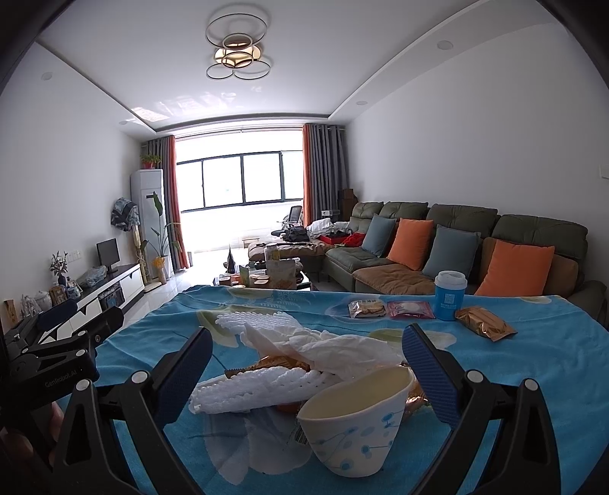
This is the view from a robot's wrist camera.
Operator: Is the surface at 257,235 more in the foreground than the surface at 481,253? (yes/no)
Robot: no
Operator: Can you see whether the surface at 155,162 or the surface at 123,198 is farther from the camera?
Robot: the surface at 155,162
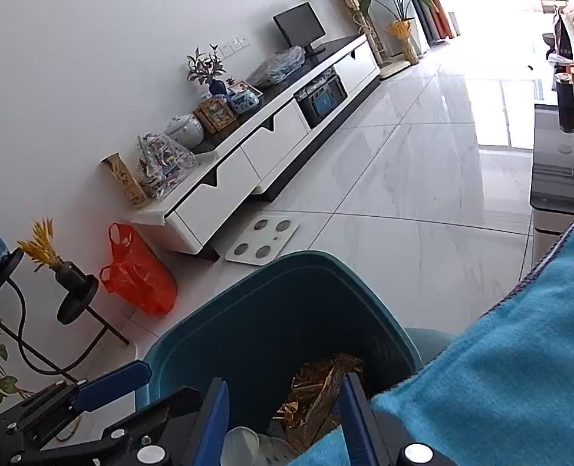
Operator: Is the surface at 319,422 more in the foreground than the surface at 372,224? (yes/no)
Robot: yes
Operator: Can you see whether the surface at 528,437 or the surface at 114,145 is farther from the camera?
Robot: the surface at 114,145
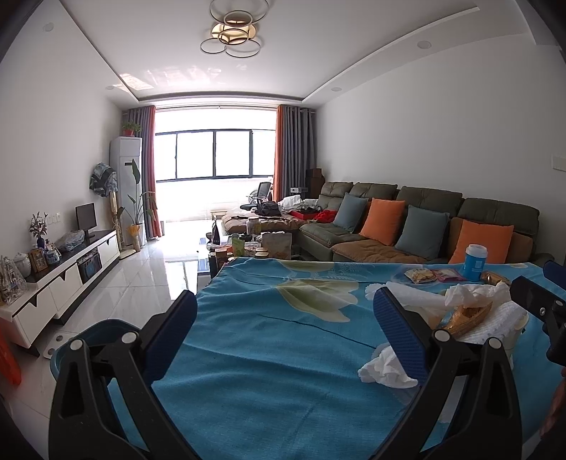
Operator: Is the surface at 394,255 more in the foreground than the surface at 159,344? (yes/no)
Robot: no
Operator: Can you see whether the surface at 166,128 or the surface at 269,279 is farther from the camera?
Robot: the surface at 166,128
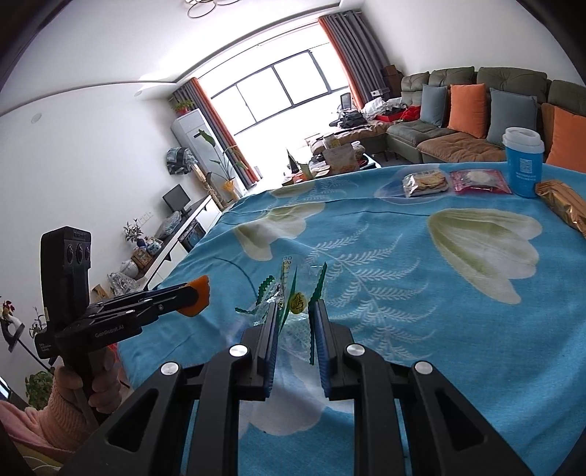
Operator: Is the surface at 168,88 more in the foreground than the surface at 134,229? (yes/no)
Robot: no
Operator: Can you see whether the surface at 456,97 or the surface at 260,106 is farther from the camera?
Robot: the surface at 260,106
